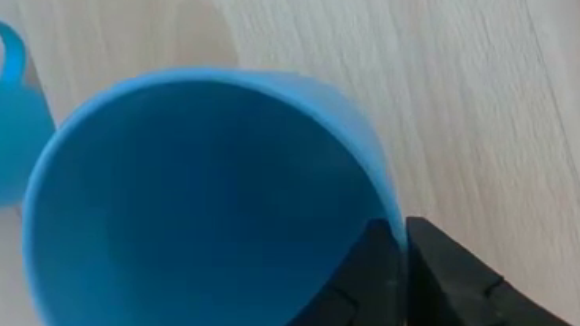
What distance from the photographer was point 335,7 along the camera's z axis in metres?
0.205

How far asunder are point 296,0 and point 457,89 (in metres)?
0.075

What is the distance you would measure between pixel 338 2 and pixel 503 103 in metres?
0.079

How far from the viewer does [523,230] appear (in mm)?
205

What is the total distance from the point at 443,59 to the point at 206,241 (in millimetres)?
120

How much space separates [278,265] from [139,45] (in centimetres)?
11.3

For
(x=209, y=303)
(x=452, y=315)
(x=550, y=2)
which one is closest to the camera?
(x=452, y=315)

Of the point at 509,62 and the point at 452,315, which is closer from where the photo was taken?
the point at 452,315

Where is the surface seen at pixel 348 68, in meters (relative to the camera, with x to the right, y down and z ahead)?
(0.024, -0.038, 0.207)

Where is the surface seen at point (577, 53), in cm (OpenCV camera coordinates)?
(19.7, -7.5, 33.1)

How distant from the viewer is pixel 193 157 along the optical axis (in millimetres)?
145

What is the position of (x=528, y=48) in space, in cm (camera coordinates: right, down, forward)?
(9.7, -4.7, 19.9)

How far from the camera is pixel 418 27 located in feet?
0.664

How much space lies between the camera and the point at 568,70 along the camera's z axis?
33.3 centimetres

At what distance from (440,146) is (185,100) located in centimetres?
11.7

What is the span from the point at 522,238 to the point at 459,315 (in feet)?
0.528

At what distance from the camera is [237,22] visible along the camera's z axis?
0.210m

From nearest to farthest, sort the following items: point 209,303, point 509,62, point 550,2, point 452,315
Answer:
point 452,315
point 209,303
point 509,62
point 550,2

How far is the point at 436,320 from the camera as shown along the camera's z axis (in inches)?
2.74

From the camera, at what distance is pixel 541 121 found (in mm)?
201

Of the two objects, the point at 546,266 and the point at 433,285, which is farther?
the point at 546,266

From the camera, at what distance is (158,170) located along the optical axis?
140mm
